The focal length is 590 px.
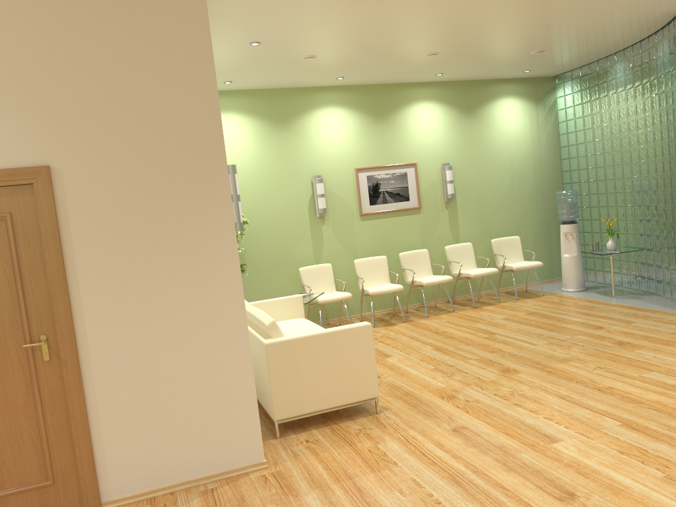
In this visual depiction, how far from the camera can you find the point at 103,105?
11.5ft

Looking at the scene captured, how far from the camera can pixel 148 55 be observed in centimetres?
358

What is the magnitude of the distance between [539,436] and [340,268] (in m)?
4.78

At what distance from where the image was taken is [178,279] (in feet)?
12.2

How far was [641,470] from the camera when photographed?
3.37m

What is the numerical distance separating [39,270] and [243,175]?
4.63m

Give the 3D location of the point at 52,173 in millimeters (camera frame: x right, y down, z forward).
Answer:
(-1675, -467, 3435)

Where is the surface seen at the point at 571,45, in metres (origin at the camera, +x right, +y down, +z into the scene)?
(2.96, -2.63, 7.42)

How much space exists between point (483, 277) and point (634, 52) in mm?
3659

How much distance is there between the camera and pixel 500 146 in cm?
926

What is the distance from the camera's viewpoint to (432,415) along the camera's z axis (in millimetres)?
4543

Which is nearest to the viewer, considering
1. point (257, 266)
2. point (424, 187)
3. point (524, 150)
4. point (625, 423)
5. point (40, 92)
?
point (40, 92)

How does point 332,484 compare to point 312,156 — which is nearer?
point 332,484

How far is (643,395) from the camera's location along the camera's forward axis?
448cm

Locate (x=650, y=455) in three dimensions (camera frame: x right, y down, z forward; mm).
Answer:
(1887, 1218, 3535)

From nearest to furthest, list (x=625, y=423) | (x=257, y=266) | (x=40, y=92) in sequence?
(x=40, y=92), (x=625, y=423), (x=257, y=266)

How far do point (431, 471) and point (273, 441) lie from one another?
1.29m

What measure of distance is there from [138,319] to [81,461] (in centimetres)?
91

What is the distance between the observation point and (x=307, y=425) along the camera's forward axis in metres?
4.62

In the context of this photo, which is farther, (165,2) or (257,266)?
(257,266)

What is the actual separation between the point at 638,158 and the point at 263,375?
619 cm

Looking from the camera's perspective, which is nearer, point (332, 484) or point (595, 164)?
point (332, 484)

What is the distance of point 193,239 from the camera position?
372cm
